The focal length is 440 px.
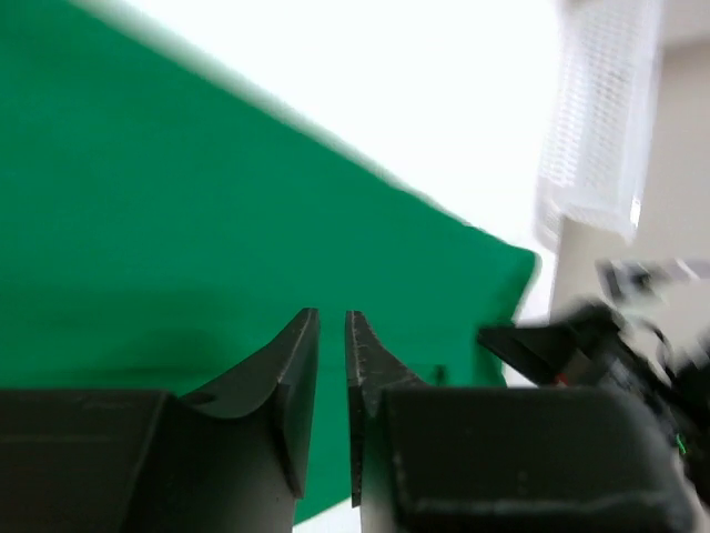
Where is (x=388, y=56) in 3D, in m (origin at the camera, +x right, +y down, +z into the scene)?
(0.026, -0.131, 0.265)

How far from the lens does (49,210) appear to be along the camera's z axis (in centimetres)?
13.0

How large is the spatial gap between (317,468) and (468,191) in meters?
0.265

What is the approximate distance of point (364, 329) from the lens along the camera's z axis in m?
0.120

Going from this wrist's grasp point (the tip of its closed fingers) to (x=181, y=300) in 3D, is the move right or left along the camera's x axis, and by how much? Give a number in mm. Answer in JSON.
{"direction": "left", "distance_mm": 59}

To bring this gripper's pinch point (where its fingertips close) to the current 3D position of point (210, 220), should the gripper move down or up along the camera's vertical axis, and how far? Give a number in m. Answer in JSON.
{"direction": "up", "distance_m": 0.037}

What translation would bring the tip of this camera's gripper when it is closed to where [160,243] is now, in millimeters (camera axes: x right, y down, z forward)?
(-63, -27, 11)

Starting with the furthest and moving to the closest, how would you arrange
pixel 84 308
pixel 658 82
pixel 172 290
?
pixel 658 82
pixel 172 290
pixel 84 308

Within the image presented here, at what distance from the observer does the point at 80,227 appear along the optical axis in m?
0.138

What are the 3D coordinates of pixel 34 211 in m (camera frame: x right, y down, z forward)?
(-0.092, -0.017, 0.127)

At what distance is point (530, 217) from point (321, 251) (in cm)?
43.7

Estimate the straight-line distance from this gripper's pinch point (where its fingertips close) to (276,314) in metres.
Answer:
0.070

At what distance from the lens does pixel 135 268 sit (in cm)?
15.4

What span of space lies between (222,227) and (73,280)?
0.197 ft

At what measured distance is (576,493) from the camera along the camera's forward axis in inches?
1.15

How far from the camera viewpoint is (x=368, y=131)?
25.8 cm

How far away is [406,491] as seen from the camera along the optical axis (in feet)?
0.100

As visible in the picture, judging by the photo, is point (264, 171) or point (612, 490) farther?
point (264, 171)

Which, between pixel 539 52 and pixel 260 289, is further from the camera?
pixel 539 52

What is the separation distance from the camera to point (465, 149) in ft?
1.231

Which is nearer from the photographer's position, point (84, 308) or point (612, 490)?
point (612, 490)

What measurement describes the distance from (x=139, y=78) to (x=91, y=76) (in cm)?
1.6

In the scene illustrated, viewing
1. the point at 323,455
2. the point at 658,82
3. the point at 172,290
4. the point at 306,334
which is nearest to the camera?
the point at 306,334

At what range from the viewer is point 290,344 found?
10.7 centimetres

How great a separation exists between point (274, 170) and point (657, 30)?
25.86 inches

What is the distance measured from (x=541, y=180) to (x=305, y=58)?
48.7 centimetres

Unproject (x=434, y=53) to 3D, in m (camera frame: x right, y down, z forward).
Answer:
(0.063, -0.156, 0.311)
